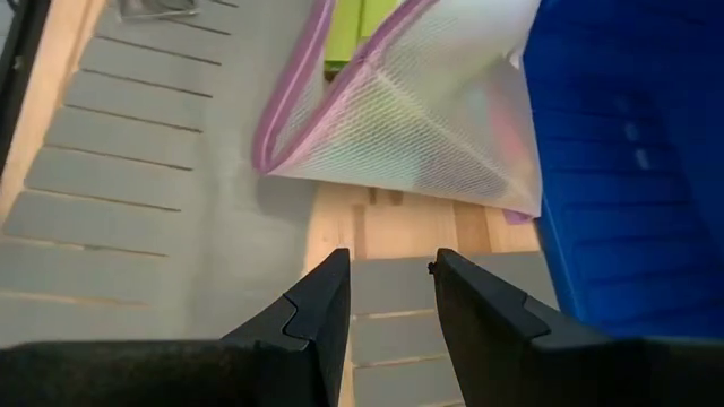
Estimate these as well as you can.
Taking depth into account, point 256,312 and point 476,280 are 19.3 centimeters apart.
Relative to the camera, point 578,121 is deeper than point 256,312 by 11.1 centimeters.
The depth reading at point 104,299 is 22.3 centimeters.
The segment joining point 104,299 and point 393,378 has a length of 19.1 centimeters.
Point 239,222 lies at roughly 25.6 centimeters from the camera.
